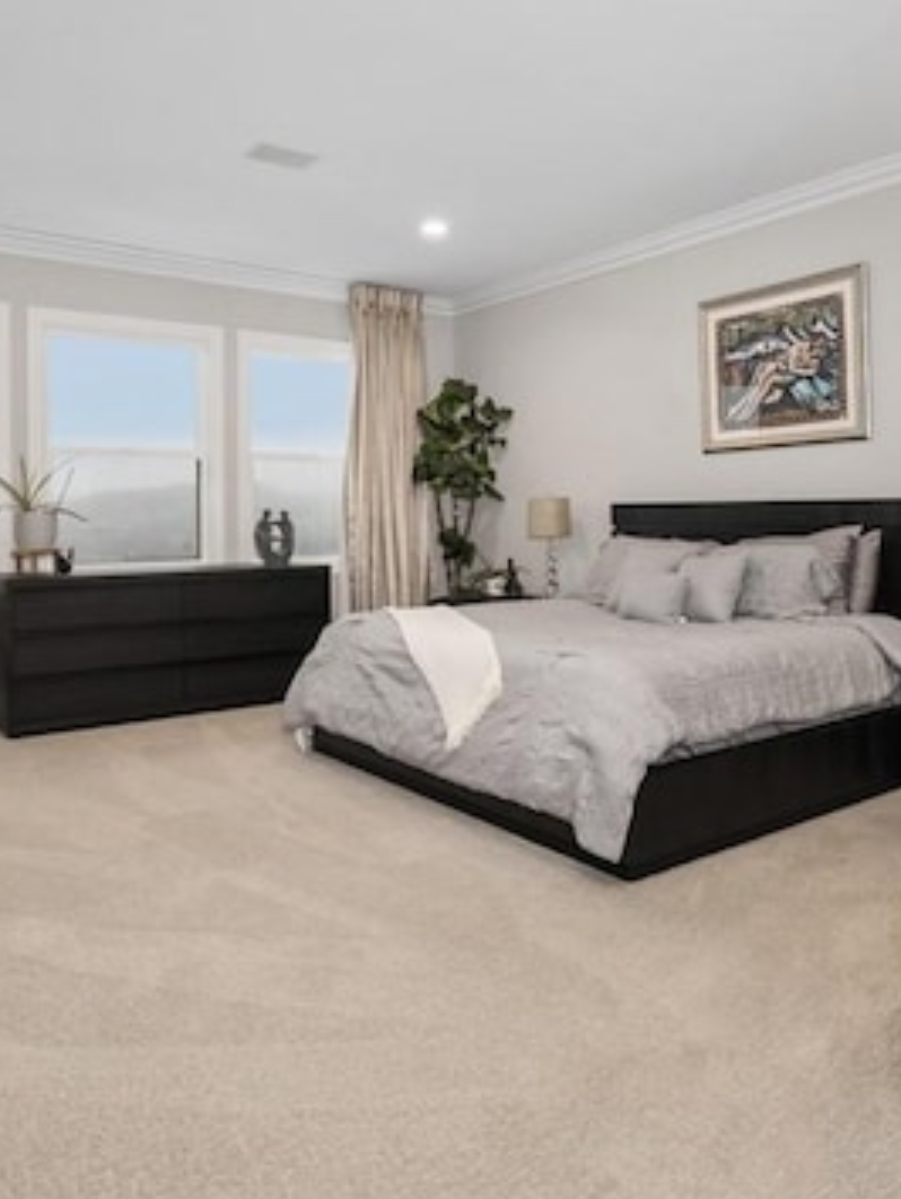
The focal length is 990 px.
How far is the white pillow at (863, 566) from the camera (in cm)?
418.4
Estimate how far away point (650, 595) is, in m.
4.324
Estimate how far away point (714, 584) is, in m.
4.211
